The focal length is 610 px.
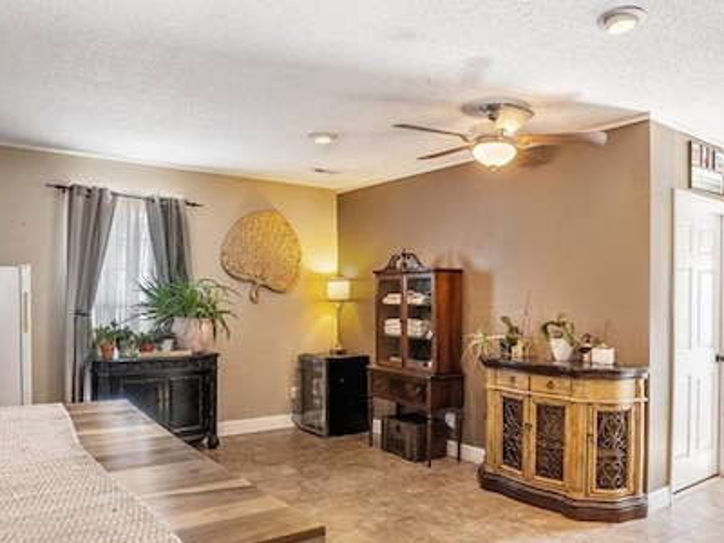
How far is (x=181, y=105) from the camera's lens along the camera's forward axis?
391 cm

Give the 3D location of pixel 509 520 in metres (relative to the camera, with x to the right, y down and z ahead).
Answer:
(0.91, 1.52, 3.59)

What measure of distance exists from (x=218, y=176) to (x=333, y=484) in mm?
3169

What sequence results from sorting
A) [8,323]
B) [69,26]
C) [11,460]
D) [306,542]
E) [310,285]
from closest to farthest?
[306,542] → [11,460] → [69,26] → [8,323] → [310,285]

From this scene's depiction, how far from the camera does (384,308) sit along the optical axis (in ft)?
18.7

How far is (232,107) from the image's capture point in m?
3.92

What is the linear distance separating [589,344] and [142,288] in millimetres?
3827

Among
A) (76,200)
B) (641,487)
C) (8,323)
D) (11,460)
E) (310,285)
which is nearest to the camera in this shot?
(11,460)

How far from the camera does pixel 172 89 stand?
11.9 feet

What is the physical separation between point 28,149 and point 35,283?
108 cm

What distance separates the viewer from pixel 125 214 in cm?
562

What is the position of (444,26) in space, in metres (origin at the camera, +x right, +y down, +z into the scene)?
(0.36, -1.05, 2.64)

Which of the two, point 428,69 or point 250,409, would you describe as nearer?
point 428,69

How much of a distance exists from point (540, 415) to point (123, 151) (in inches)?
153

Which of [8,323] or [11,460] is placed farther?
[8,323]

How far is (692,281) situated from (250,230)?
4.00m

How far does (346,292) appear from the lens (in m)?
6.40

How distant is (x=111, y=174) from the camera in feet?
18.2

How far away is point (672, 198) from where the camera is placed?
3.90 m

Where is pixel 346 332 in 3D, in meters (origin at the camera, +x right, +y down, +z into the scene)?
(-0.15, 0.66, 6.58)

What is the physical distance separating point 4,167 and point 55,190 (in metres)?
0.38

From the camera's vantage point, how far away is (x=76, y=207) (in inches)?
208

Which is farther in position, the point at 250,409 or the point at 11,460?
the point at 250,409
